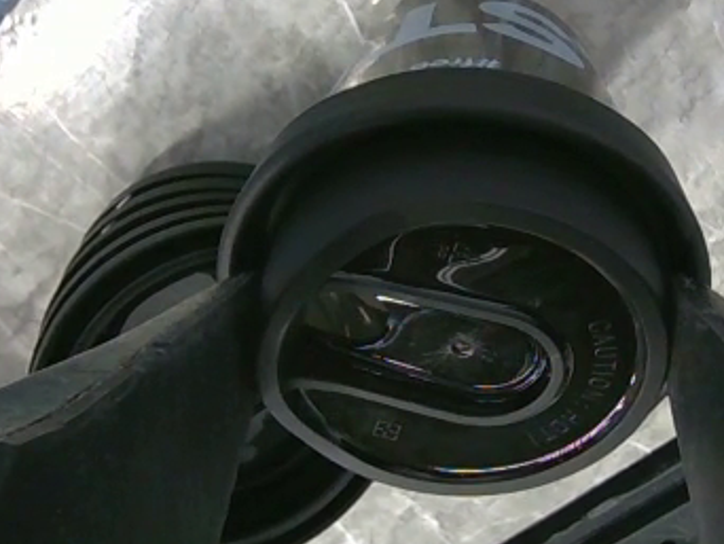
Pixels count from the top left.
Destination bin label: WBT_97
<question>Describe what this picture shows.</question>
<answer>A gripper's two dark fingers are on either side of a cup with a black lid, above a grey marbled surface with other black objects nearby.</answer>
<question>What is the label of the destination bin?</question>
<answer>WBT_97</answer>
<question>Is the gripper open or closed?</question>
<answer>The gripper is open, with its fingers spread apart on either side of the lid.</answer>
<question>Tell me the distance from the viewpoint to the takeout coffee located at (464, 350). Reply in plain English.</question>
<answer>I'd say 0.144 metres.</answer>
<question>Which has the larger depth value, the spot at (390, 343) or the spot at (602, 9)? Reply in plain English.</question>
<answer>The spot at (602, 9) sits farther back.</answer>
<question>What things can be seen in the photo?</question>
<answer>A clear cup with a black lid, a round black ridged object, part of another black object, two dark gripper fingers and a grey marbled surface.</answer>
